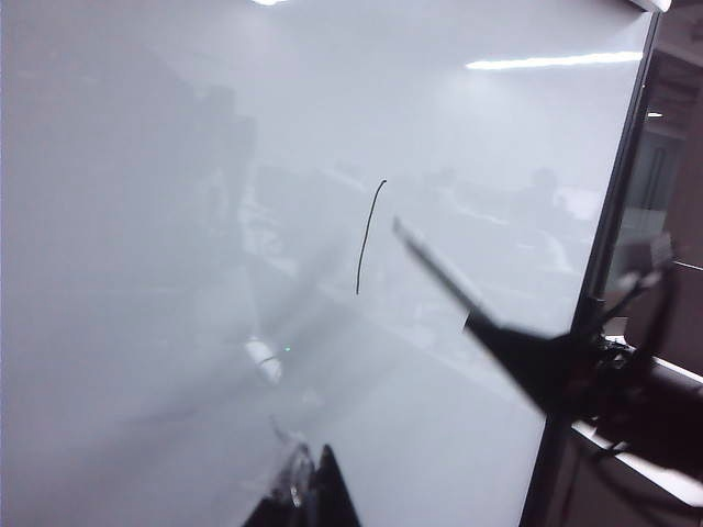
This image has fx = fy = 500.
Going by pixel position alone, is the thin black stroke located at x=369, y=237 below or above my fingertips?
In the image, the thin black stroke located at x=369, y=237 is above the fingertips.
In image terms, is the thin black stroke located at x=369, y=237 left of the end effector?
nope
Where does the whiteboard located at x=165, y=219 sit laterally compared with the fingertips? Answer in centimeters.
From here, 12.2 centimeters to the left.
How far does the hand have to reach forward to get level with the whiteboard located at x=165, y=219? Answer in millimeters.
237 millimeters more.
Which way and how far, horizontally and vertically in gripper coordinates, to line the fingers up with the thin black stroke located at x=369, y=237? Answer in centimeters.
Go 1.4 centimeters to the right and 10.8 centimeters down.
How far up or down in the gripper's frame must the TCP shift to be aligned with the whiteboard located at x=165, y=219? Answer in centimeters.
The up/down move of the end effector in its own frame that lines it up with the whiteboard located at x=165, y=219 is 5.4 centimeters down.
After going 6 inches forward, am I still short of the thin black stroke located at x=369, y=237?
yep
